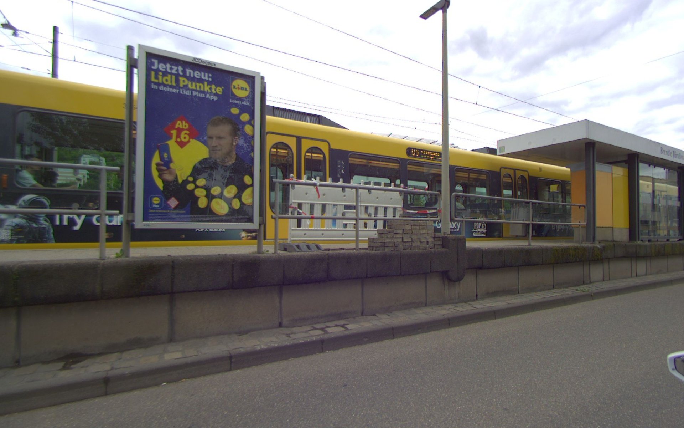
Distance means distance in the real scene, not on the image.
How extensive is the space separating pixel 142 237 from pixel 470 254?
5443mm

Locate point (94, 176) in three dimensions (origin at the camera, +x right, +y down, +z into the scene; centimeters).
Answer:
(-245, -38, 345)

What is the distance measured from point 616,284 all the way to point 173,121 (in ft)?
29.7

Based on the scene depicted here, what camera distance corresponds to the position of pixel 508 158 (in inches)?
427

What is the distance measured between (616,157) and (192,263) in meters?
12.1

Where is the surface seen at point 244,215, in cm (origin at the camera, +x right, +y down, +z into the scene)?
(-120, -1, 420)

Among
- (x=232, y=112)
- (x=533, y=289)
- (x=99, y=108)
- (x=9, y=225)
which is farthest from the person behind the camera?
(x=533, y=289)

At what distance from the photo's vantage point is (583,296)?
684cm

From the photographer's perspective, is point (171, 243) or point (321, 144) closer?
point (171, 243)

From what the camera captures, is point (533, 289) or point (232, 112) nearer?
point (232, 112)

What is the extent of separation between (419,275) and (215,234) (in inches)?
142

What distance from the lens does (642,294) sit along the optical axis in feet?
23.7

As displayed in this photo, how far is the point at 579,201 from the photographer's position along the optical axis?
8.25 meters

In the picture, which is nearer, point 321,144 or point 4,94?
point 4,94

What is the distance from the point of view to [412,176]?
39.8 ft

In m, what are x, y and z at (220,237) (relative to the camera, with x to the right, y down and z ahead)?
(-2.24, 0.37, 6.33)

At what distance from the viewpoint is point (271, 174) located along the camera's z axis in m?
4.43

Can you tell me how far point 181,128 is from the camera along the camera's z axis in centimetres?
389

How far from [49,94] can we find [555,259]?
943cm

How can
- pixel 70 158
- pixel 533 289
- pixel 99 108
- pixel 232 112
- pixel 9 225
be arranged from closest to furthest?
pixel 70 158, pixel 232 112, pixel 9 225, pixel 99 108, pixel 533 289

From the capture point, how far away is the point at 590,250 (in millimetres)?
8047

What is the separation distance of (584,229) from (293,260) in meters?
7.54

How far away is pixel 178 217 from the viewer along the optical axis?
379 centimetres
